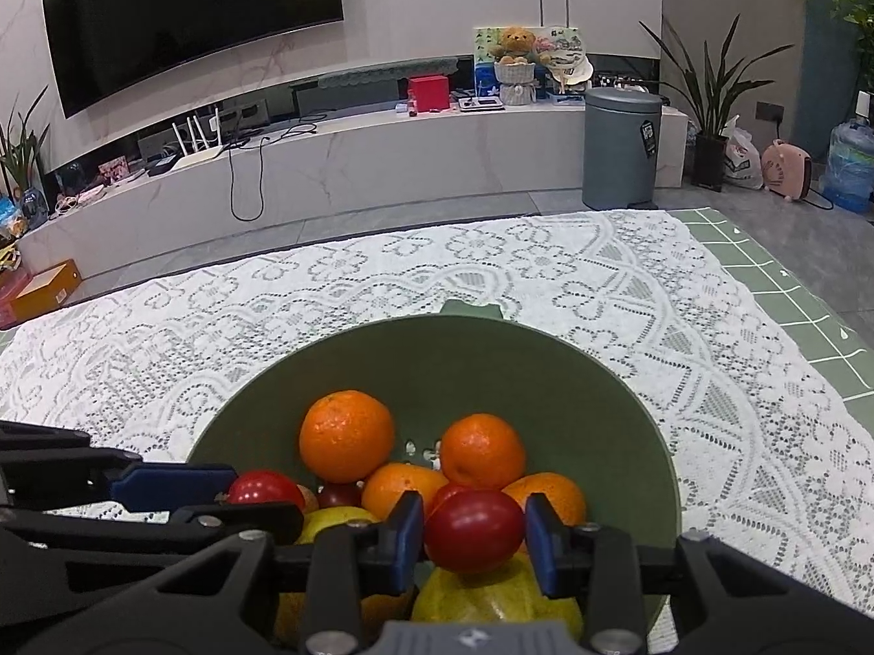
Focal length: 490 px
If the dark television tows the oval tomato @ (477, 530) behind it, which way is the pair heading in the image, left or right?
Left.
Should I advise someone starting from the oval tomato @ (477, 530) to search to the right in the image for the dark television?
No.
